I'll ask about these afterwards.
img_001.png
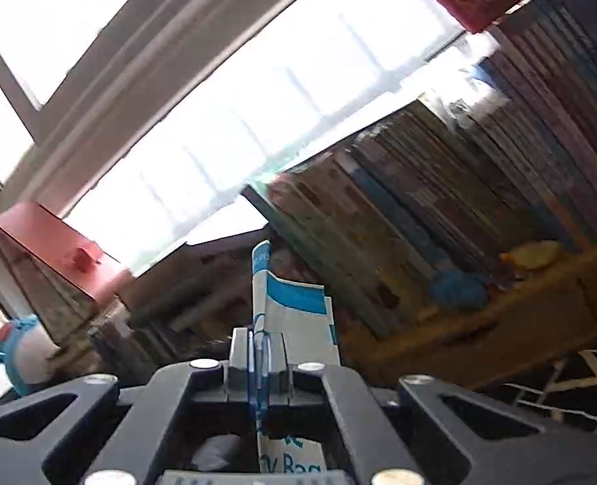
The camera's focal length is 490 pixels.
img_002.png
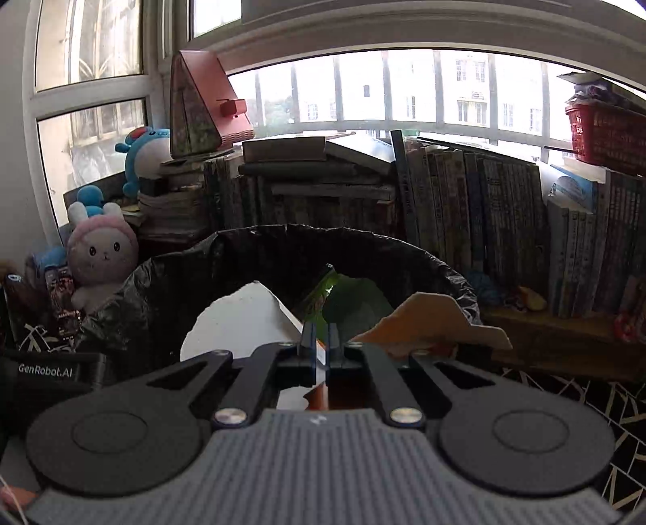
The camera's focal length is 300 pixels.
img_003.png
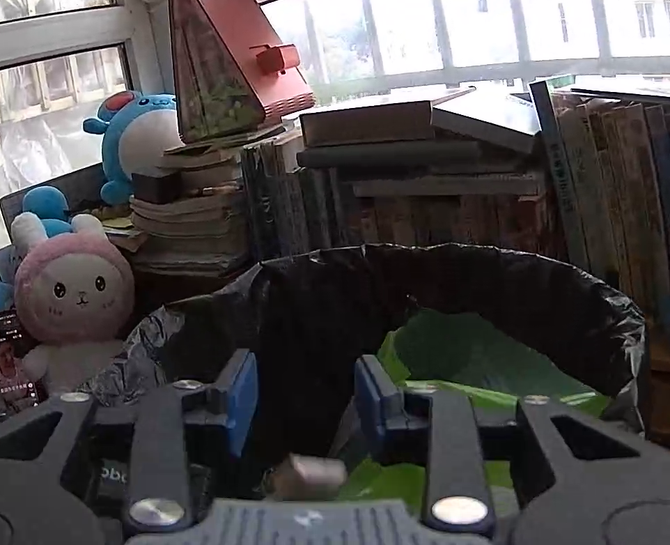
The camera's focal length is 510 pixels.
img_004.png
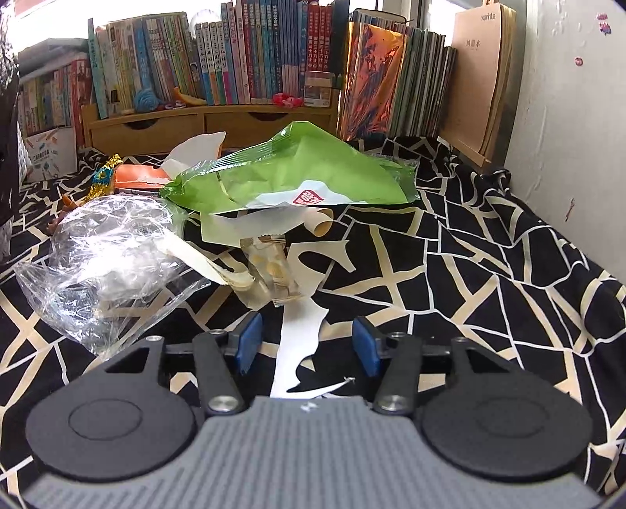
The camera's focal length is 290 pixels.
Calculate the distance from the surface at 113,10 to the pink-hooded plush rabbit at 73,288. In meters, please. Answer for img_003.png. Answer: approx. 0.569 m
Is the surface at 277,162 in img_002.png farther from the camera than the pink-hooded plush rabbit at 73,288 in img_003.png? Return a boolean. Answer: false
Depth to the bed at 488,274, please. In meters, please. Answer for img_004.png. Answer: approx. 0.220 m
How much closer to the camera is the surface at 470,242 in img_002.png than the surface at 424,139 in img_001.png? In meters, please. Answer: 0.074 m
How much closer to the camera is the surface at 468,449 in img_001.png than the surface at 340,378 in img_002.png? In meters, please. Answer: 0.023 m
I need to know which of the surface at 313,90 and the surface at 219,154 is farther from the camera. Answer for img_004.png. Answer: the surface at 313,90
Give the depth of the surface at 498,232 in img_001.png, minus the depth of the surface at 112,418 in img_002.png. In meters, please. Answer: 0.448 m
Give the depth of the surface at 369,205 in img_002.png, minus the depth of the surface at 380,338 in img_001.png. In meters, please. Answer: -0.135 m
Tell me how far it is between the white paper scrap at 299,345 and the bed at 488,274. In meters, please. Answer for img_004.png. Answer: approx. 0.178 m
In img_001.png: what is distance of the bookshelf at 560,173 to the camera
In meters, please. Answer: approx. 0.407 m
